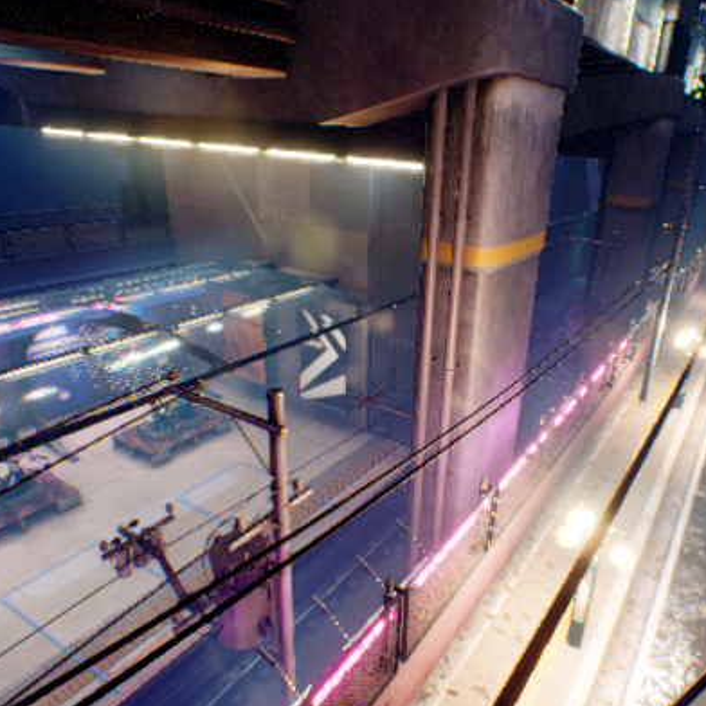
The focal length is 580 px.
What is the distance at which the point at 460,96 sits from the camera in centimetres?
964

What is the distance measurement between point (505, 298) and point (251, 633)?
749 cm

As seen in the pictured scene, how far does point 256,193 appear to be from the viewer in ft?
87.1

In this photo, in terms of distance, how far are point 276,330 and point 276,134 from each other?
15.4 meters

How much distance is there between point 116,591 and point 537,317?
34924 millimetres

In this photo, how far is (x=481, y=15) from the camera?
8.58m

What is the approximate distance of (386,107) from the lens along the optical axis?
403 inches

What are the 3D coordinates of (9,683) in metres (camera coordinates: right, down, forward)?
(-8.23, 8.09, 15.06)

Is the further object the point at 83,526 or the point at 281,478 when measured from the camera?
the point at 83,526

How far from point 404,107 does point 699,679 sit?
10.2 metres

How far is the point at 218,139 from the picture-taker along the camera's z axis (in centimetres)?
1463

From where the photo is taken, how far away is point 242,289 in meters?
28.9

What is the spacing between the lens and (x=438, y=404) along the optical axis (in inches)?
466

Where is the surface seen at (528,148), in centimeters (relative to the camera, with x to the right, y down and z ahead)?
(330, -378, 1044)

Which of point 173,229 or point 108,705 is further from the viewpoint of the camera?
point 173,229

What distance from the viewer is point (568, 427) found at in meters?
12.4

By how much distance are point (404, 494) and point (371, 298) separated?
8385 millimetres

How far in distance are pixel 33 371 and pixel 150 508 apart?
25.2ft

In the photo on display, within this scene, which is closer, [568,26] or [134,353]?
[568,26]

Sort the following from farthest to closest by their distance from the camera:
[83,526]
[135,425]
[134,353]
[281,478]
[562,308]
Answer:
[562,308] → [134,353] → [135,425] → [83,526] → [281,478]

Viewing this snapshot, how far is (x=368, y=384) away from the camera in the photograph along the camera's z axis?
26005mm

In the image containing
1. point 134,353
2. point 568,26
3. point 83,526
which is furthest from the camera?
point 134,353

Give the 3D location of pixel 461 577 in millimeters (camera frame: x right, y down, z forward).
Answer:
(1582, 3196, 7986)
